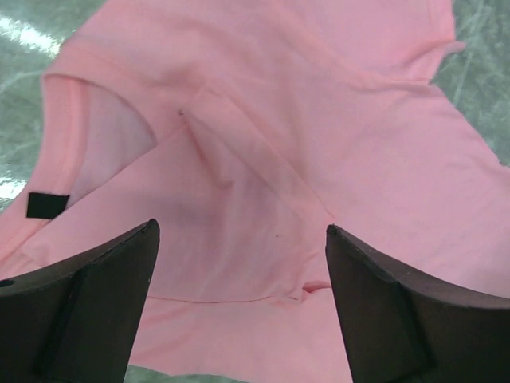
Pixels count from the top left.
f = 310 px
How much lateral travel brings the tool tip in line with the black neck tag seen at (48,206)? Maybe 125 millimeters left.
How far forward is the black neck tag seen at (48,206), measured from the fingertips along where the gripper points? 35 millimeters ahead.
